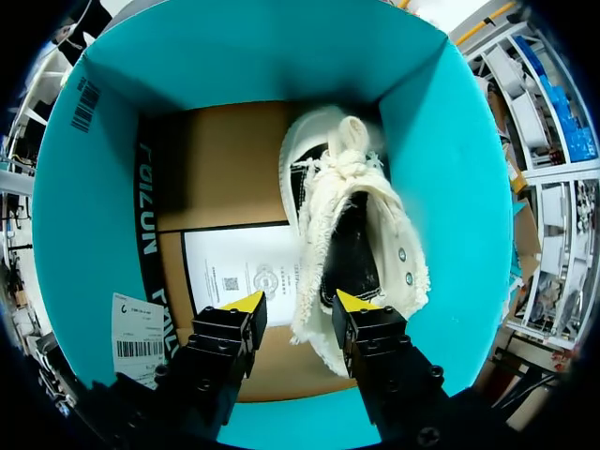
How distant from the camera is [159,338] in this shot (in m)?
0.135

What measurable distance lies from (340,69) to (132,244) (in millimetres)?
246

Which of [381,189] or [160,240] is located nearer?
[381,189]

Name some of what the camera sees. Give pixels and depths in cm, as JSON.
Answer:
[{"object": "teal shoebox", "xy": [451, 187], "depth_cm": 12.0}, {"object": "paper sheet", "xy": [240, 266], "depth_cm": 19.2}]

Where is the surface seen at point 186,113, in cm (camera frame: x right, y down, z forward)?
(-13.5, -12.7, 17.8)

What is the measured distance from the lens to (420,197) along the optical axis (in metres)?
0.153

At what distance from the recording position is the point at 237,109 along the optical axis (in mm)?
188

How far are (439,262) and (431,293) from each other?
0.030 metres

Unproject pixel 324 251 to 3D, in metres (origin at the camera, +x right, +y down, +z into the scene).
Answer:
(0.014, 0.017, 0.113)

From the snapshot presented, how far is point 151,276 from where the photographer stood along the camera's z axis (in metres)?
0.150

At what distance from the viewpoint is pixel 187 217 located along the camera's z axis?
182 millimetres

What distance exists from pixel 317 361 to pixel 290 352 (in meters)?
0.039

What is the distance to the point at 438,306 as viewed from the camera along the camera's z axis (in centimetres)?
13.0

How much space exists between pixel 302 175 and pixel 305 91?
0.360ft

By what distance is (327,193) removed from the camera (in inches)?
4.68

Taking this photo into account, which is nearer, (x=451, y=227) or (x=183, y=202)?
(x=451, y=227)

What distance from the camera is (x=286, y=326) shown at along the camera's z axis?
197 millimetres

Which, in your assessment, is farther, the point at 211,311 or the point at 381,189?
the point at 381,189
